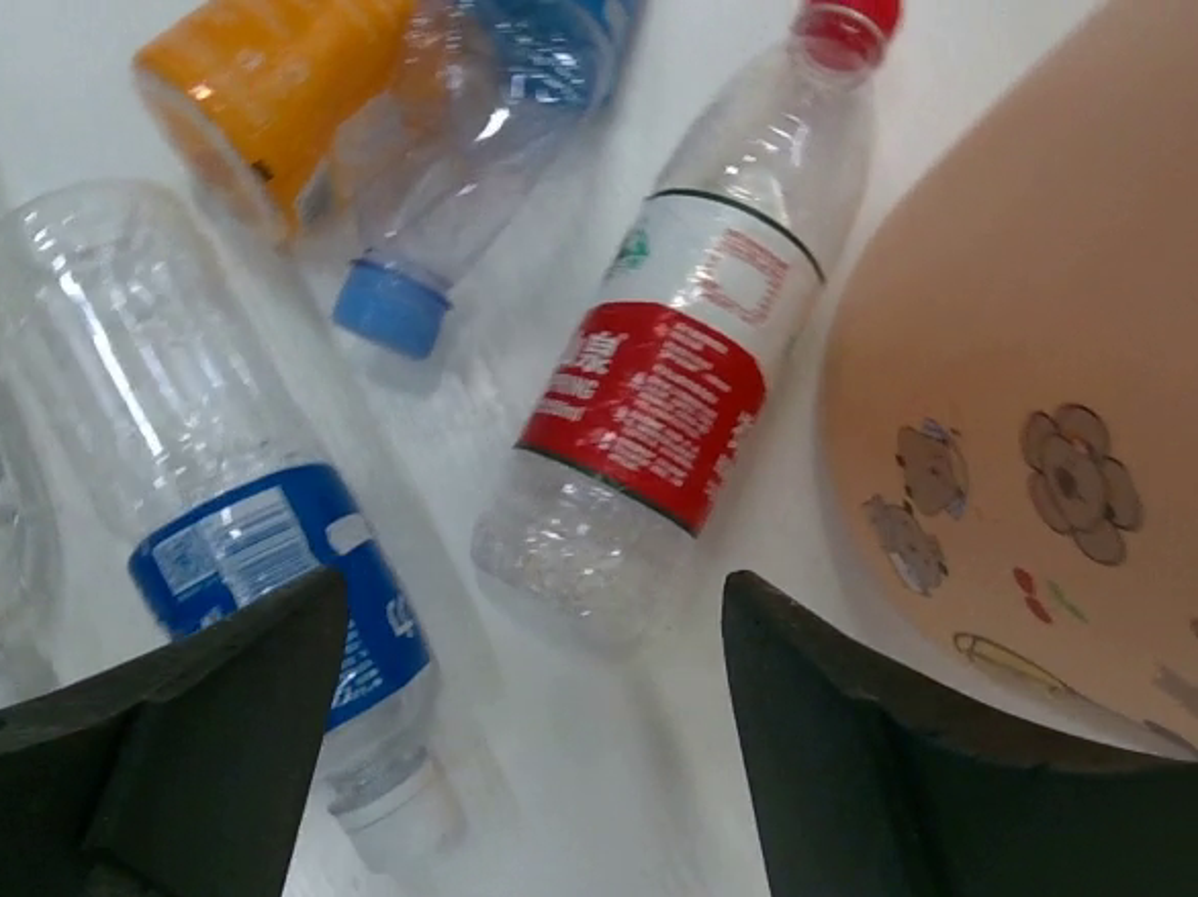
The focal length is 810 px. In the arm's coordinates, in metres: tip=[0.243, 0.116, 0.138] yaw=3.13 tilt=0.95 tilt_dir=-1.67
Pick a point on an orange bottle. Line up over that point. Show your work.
Orange bottle: pixel (250, 86)
Where the gripper would land: (512, 574)
Offset right in the picture: about -0.072 m
Offset up in the picture: about 0.130 m
Picture right, in the arm's axes = (cos(yaw), sin(yaw)) = (cos(3.13), sin(3.13)) = (-1.000, 0.012)
Picture up, in the arm's axes = (-sin(yaw), cos(yaw)) = (-0.012, -1.000)
Move = offset right * picture right + offset up * picture up = -0.072 * (-1.000, 0.012) + 0.130 * (-0.012, -1.000) = (0.070, -0.131) m
Target = tip + move = (0.243, 0.116) + (0.070, -0.131) = (0.313, -0.015) m
Length of the move = sqrt(0.070^2 + (-0.131)^2) = 0.149 m
Lined up to begin with (within 0.02 m)? 0.149 >= 0.02, so no
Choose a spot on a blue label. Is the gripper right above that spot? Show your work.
Blue label: pixel (260, 536)
Where the gripper would land: (512, 574)
Offset right in the picture: about -0.066 m
Offset up in the picture: about 0.010 m
Picture right, in the arm's axes = (cos(yaw), sin(yaw)) = (cos(3.13), sin(3.13)) = (-1.000, 0.012)
Picture up, in the arm's axes = (-sin(yaw), cos(yaw)) = (-0.012, -1.000)
Move = offset right * picture right + offset up * picture up = -0.066 * (-1.000, 0.012) + 0.010 * (-0.012, -1.000) = (0.066, -0.011) m
Target = tip + move = (0.243, 0.116) + (0.066, -0.011) = (0.309, 0.105) m
Length of the move = sqrt(0.066^2 + (-0.011)^2) = 0.067 m
Lined up (within 0.02 m)? 0.067 >= 0.02, so no
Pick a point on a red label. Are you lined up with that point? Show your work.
Red label: pixel (651, 407)
Where the gripper would land: (512, 574)
Offset right in the picture: about 0.037 m
Offset up in the picture: about 0.045 m
Picture right, in the arm's axes = (cos(yaw), sin(yaw)) = (cos(3.13), sin(3.13)) = (-1.000, 0.012)
Picture up, in the arm's axes = (-sin(yaw), cos(yaw)) = (-0.012, -1.000)
Move = offset right * picture right + offset up * picture up = 0.037 * (-1.000, 0.012) + 0.045 * (-0.012, -1.000) = (-0.038, -0.045) m
Target = tip + move = (0.243, 0.116) + (-0.038, -0.045) = (0.205, 0.071) m
Length of the move = sqrt((-0.038)^2 + (-0.045)^2) = 0.059 m
Lined up (within 0.02 m)? 0.059 >= 0.02, so no
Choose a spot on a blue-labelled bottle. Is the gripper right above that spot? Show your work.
Blue-labelled bottle: pixel (127, 332)
Where the gripper would land: (512, 574)
Offset right in the picture: about -0.111 m
Offset up in the picture: about 0.070 m
Picture right, in the arm's axes = (cos(yaw), sin(yaw)) = (cos(3.13), sin(3.13)) = (-1.000, 0.012)
Picture up, in the arm's axes = (-sin(yaw), cos(yaw)) = (-0.012, -1.000)
Move = offset right * picture right + offset up * picture up = -0.111 * (-1.000, 0.012) + 0.070 * (-0.012, -1.000) = (0.110, -0.071) m
Target = tip + move = (0.243, 0.116) + (0.110, -0.071) = (0.353, 0.045) m
Length of the move = sqrt(0.110^2 + (-0.071)^2) = 0.131 m
Lined up (within 0.02 m)? 0.131 >= 0.02, so no
